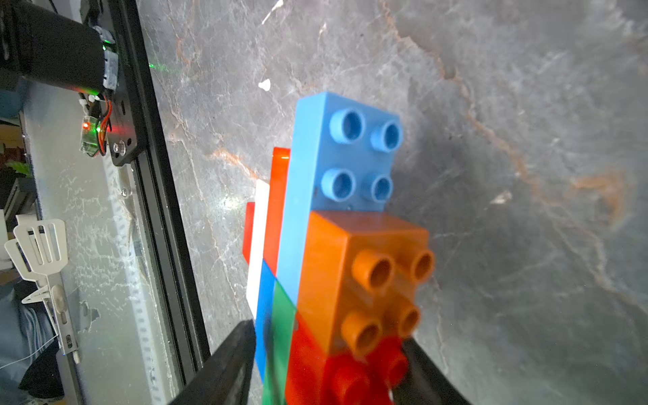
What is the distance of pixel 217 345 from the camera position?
0.683ft

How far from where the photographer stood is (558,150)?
0.284 ft

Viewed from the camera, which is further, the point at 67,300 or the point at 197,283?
the point at 67,300

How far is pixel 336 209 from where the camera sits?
7.1 centimetres

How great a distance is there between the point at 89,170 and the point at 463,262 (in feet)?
1.51

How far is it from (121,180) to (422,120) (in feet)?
1.08

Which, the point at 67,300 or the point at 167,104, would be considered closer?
the point at 167,104

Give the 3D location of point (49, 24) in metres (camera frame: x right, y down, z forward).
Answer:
(-0.242, -0.149, 0.204)

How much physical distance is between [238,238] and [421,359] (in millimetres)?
148

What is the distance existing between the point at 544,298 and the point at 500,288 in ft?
0.05

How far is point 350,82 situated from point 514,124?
7.7cm

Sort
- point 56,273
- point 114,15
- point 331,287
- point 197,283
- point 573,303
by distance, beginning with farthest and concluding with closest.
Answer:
point 56,273, point 114,15, point 197,283, point 573,303, point 331,287

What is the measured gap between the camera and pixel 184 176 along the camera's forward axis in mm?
213

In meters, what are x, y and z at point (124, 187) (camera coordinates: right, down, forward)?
(-0.231, -0.016, 0.270)

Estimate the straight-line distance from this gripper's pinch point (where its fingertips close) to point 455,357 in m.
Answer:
0.07

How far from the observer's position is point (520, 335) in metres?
0.10

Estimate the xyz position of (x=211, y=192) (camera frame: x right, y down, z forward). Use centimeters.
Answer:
(-9.1, -0.7, 19.4)

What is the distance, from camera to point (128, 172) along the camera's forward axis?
0.26 m

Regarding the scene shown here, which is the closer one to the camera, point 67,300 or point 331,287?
point 331,287

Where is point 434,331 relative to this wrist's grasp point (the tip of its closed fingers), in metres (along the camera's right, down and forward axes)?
(0.058, 0.010, 0.019)

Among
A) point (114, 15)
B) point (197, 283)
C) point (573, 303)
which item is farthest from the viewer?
point (114, 15)

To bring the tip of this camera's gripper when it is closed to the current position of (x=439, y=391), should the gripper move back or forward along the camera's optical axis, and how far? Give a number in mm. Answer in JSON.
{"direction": "back", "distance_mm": 35}

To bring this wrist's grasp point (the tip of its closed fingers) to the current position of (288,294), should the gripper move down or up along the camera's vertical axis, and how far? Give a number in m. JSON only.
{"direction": "up", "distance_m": 0.021}

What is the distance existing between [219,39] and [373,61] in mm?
128

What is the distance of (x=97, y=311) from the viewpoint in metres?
0.35

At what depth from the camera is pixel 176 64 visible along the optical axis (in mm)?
206

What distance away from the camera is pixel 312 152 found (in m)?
0.07
